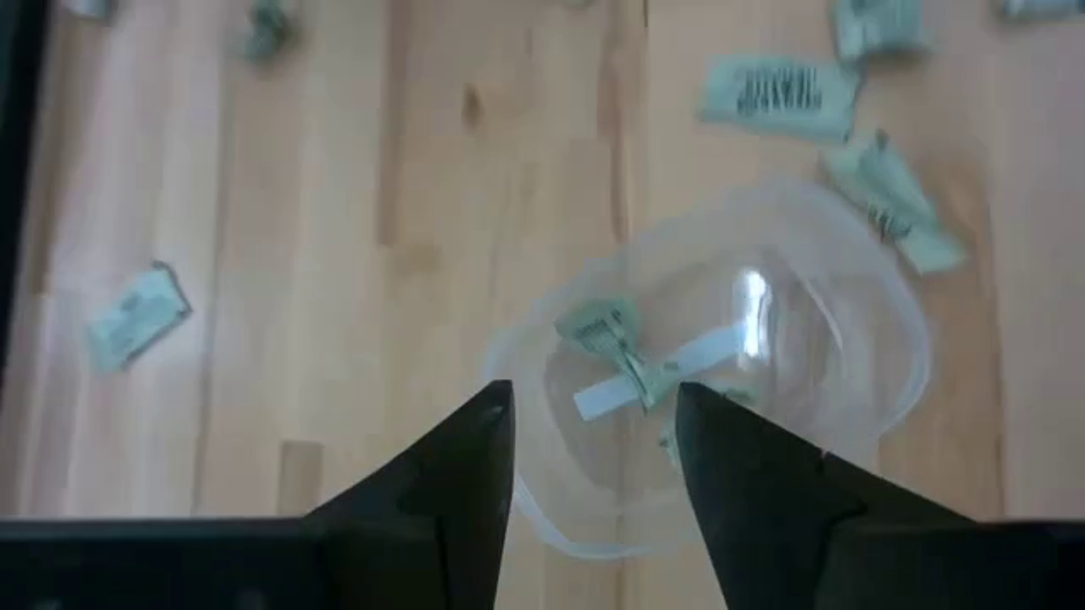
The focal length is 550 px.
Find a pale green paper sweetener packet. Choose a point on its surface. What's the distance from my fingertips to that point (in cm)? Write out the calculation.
Where the fingertips would meet: pixel (598, 406), depth: about 11.0 cm
Pale green paper sweetener packet: pixel (773, 94), depth: about 22.8 cm
Ahead = object depth - fingertip depth = 22.8 - 11.0 = 11.8 cm
Right of the fingertips: about 8.4 cm
Down from the fingertips: about -11.0 cm
Distance = sqrt(ahead^2 + right^2 + down^2) = sqrt(11.8^2 + 8.4^2 + (-11.0)^2) = 18.2 cm
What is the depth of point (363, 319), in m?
0.263
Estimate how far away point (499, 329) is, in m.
0.247
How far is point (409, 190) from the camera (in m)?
0.266
